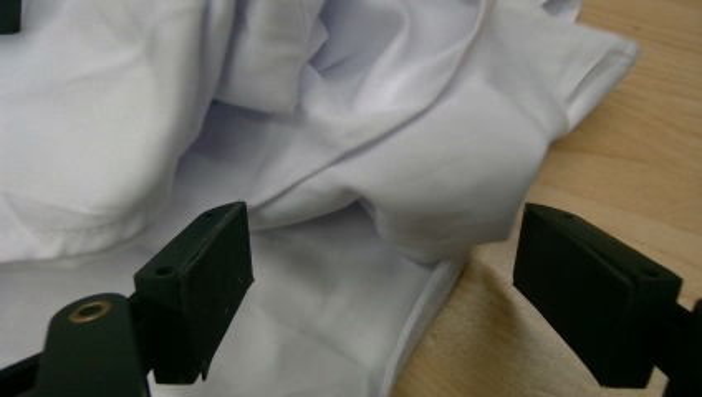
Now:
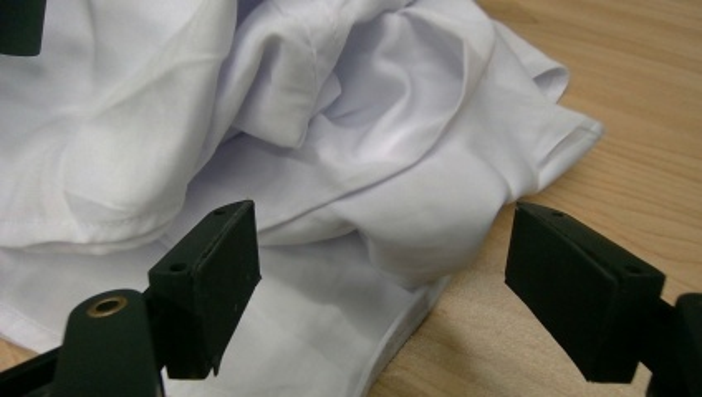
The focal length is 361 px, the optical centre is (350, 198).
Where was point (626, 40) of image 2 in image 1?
out of view
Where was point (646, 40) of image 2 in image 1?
out of view
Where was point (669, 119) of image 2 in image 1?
out of view
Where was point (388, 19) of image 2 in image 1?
out of view
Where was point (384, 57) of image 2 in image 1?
out of view
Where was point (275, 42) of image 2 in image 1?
out of view
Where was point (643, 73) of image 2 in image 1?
out of view
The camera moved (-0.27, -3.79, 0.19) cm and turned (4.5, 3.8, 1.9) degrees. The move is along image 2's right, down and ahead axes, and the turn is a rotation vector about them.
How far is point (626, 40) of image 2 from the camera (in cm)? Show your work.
Match in image 1: out of view, so can't triangulate
Depth by eye ≈ 21.5 cm
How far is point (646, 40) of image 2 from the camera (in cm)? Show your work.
Match in image 1: out of view, so can't triangulate
Depth by eye ≈ 21.5 cm
